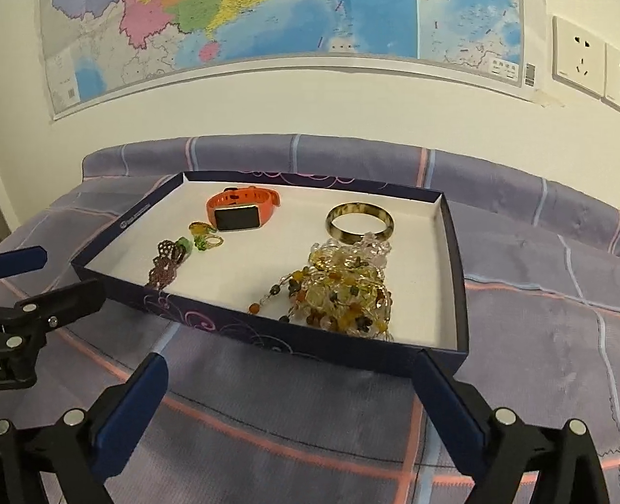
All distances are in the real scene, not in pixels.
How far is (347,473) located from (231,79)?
0.45 metres

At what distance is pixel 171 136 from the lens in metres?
0.44

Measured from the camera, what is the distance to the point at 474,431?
0.198 ft

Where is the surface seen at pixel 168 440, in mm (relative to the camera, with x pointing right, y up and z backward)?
(-74, -99, -122)

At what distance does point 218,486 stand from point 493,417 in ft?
0.40

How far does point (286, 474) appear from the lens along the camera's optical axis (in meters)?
0.11

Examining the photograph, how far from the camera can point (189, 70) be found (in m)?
0.36

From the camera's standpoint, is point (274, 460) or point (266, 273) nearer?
point (274, 460)

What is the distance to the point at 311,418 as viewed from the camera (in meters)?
0.14

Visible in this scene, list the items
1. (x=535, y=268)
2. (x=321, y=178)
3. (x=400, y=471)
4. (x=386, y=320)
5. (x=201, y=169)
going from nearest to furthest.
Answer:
(x=400, y=471) < (x=386, y=320) < (x=535, y=268) < (x=321, y=178) < (x=201, y=169)

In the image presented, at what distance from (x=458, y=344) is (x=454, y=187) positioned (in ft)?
0.82

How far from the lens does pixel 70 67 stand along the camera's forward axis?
39.0cm

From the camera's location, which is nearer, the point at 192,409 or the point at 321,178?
the point at 192,409

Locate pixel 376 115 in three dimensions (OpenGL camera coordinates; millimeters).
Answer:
(85, 171, -342)

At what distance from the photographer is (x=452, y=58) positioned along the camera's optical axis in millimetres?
269

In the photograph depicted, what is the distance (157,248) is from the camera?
239 mm

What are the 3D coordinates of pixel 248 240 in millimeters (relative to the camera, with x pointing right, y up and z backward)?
(-54, 10, -261)

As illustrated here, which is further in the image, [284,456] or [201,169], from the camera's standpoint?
[201,169]

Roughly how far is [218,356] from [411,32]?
0.38 m

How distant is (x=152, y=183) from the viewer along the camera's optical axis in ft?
1.22

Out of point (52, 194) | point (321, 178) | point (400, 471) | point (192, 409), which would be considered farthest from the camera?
point (52, 194)

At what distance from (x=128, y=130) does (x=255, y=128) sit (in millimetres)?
271

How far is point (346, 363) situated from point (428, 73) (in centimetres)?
32.8
